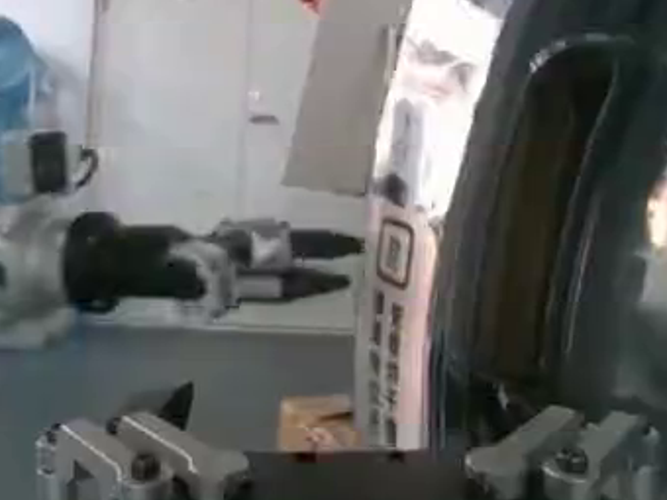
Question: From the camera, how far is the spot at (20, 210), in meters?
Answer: 0.417 m

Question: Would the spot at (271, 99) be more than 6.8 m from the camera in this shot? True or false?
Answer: false

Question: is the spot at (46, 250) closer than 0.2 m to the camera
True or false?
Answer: false

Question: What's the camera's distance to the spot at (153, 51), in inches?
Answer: 116.6 in

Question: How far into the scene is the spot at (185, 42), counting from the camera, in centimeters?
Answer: 298.6 cm

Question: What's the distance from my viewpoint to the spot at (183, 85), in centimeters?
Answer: 299.0 cm

